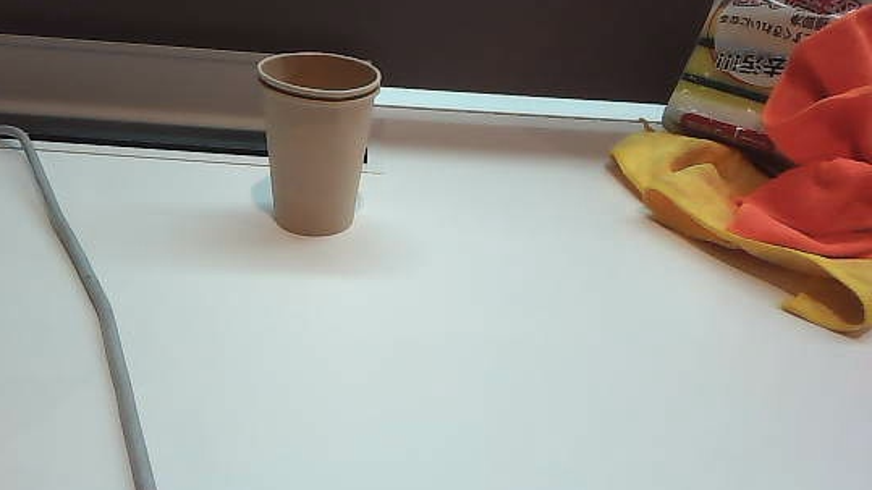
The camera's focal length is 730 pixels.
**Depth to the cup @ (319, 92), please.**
Roughly 41.0 cm.

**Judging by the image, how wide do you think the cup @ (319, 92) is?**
Just about 6.0 cm.

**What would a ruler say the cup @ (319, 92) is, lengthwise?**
My estimate is 11.5 cm.

